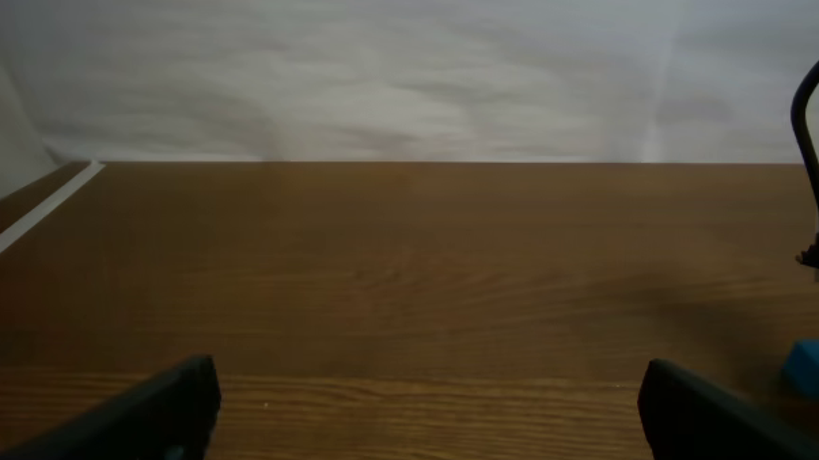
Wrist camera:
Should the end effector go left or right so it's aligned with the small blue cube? right
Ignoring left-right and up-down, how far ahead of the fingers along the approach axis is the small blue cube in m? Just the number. 0.153
